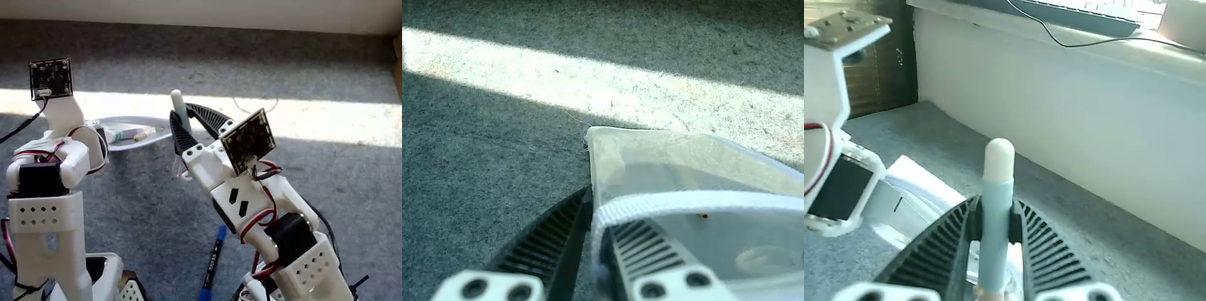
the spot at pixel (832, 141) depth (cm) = 13.8
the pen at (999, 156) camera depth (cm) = 11.9
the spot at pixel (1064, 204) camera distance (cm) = 49.0
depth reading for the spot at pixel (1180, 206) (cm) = 43.5
